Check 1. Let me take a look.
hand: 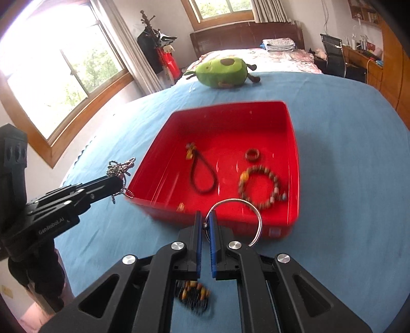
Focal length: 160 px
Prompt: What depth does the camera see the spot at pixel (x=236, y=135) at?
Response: 32.9 centimetres

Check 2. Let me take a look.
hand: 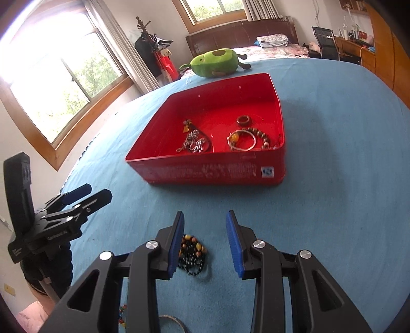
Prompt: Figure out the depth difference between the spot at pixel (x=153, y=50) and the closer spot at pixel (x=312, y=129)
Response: 143.9 centimetres

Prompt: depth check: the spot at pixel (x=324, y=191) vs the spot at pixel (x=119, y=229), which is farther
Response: The spot at pixel (x=119, y=229)

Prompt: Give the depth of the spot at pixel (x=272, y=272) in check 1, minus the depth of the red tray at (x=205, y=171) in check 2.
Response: -14.4 centimetres

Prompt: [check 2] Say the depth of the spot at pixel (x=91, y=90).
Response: 126.9 centimetres

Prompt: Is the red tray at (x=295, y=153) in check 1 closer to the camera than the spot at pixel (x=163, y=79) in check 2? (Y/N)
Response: Y

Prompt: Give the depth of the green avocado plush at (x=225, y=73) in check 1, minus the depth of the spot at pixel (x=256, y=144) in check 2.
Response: 18.2 centimetres

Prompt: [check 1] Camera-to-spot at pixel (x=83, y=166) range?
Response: 52.2 centimetres

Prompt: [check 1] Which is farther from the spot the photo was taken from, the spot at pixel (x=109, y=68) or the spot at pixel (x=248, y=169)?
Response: The spot at pixel (x=109, y=68)

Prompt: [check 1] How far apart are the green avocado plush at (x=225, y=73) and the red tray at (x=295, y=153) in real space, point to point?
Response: 38.8 centimetres

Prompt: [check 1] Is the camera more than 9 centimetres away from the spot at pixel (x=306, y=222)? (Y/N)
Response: Y

